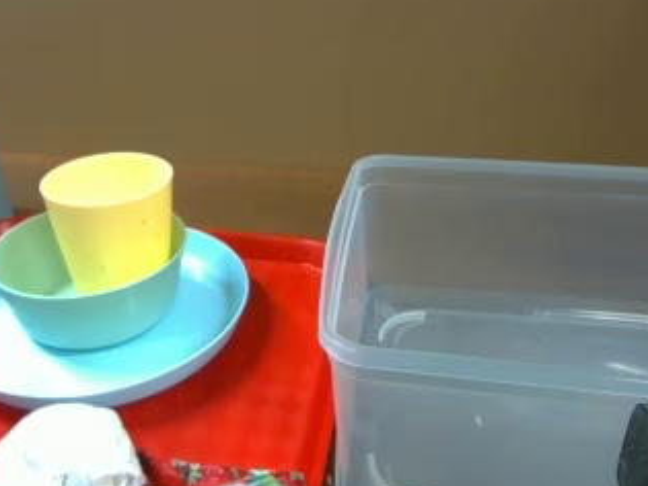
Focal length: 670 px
width check, the cup at (108,192) vs 12 cm: is it wider
Answer yes or no.

no

Compute the depth of the bowl at (75,322) in camera coordinates. (Unit: cm) No need to be exact. Number only.

36

